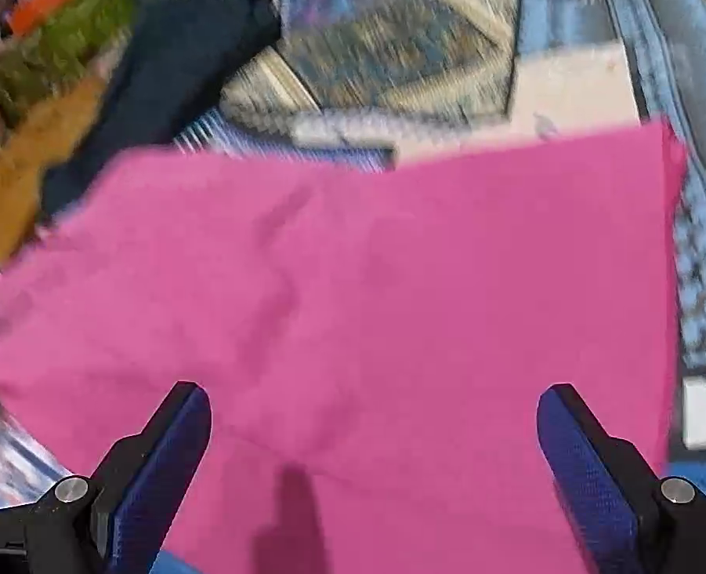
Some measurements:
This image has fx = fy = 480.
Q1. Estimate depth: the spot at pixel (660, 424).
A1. It's about 14.5 cm away.

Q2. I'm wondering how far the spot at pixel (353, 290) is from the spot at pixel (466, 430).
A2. About 7.8 cm, straight-line.

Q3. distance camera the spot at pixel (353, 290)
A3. 20.7 cm.

